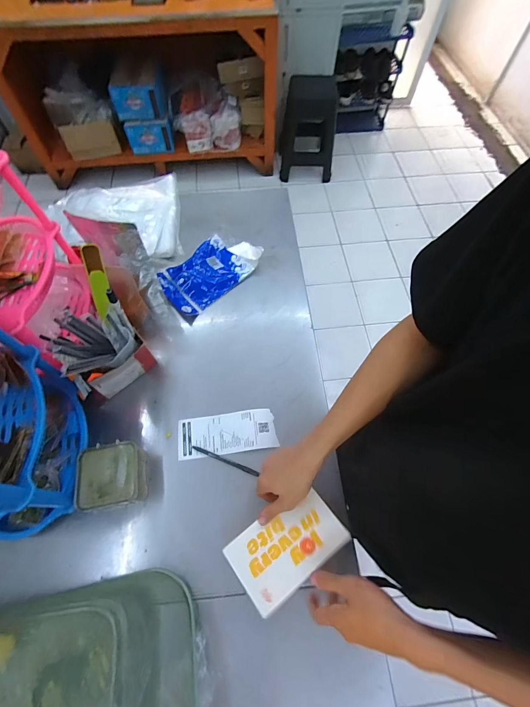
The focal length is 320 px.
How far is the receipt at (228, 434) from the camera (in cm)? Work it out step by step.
Endpoints: (178, 441), (274, 426)
Real span ≈ 19.5 cm
Span in pixels = √((274 - 178)² + (441 - 426)²) = 97 px
Distance from the camera = focal length × real span / span in pixels = 320 × 19.5 / 97 = 64.3 cm
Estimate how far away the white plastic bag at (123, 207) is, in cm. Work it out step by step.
Endpoints: (49, 217), (178, 197)
Real span ≈ 35.7 cm
Span in pixels = √((178 - 49)² + (217 - 197)²) = 131 px
Distance from the camera = focal length × real span / span in pixels = 320 × 35.7 / 131 = 87.2 cm
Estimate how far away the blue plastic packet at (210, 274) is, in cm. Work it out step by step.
Endpoints: (180, 315), (261, 248)
Real span ≈ 26.6 cm
Span in pixels = √((261 - 180)² + (315 - 248)²) = 105 px
Distance from the camera = focal length × real span / span in pixels = 320 × 26.6 / 105 = 81.1 cm
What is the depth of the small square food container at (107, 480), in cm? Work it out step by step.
Endpoints: (77, 476), (147, 476)
Real span ≈ 12.6 cm
Span in pixels = 147 - 77 = 70 px
Distance from the camera = focal length × real span / span in pixels = 320 × 12.6 / 70 = 57.6 cm
